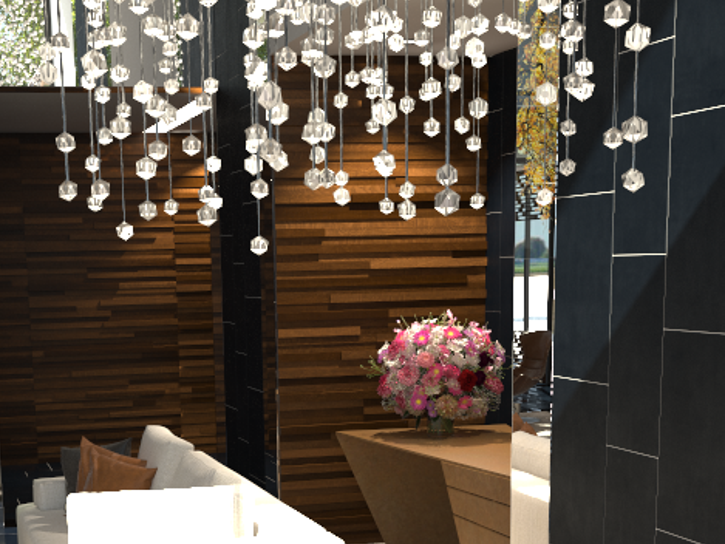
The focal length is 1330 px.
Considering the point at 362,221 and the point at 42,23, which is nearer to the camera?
the point at 362,221

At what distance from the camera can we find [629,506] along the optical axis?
392cm

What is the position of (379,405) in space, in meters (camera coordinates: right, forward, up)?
(0.10, 7.91, -0.79)

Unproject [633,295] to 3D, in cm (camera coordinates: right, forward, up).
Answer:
(77, 394, -8)

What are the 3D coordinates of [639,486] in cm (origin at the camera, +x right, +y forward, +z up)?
(80, 387, -62)

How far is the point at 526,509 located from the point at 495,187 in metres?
3.66

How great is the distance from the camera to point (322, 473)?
308 inches

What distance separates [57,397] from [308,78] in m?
4.90

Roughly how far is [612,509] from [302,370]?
12.8 feet

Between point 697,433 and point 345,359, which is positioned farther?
point 345,359

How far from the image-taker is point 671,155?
3.77m

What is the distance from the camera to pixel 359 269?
788 centimetres

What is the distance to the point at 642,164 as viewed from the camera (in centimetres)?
391

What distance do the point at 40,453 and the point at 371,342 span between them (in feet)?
15.5

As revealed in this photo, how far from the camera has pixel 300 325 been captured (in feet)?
25.5

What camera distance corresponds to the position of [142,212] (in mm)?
3167

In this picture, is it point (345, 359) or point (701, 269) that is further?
point (345, 359)

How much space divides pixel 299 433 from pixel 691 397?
433 centimetres

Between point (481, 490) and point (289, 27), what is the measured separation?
2711mm

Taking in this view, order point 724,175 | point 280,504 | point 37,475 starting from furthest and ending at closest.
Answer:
point 37,475 > point 280,504 > point 724,175

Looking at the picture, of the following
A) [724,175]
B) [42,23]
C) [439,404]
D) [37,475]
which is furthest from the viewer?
[37,475]

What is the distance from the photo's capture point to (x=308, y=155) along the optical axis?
306 inches

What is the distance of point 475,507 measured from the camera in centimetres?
613
